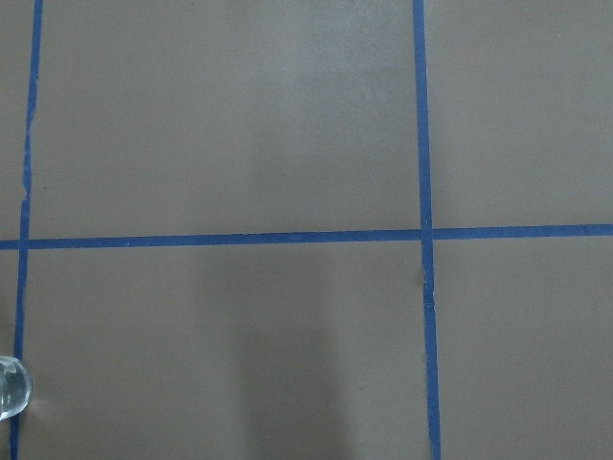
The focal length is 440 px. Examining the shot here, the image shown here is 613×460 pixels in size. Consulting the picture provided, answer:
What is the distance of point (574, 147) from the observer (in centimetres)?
39.7

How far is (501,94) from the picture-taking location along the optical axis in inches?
16.09

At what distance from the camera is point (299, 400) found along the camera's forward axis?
15.91 inches

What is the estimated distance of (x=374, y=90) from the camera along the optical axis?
0.423 meters

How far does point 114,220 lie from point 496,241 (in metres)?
0.365

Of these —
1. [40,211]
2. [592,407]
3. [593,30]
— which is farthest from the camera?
[40,211]

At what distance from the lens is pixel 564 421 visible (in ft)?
1.237

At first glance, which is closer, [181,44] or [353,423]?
[353,423]

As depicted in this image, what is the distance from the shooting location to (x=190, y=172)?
17.19 inches

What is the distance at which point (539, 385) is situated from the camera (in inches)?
15.03

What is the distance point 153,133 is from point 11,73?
6.99 inches

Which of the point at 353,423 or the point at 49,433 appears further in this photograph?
the point at 49,433

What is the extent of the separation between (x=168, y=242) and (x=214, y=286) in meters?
0.063

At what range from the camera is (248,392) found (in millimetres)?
410

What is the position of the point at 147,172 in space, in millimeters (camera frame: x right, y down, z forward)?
(-160, -56, 442)

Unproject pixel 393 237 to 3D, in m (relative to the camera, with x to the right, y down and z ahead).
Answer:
(0.079, 0.008, 0.408)

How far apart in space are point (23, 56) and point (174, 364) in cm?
36.4

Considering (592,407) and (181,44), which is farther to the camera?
(181,44)

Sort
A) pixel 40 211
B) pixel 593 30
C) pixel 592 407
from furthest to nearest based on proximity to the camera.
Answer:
1. pixel 40 211
2. pixel 593 30
3. pixel 592 407

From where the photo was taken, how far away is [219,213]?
1.408ft

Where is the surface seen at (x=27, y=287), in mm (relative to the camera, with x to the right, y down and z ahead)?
(-283, 60, 445)

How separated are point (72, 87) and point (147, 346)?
27.8 cm

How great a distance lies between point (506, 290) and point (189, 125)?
33.7 centimetres
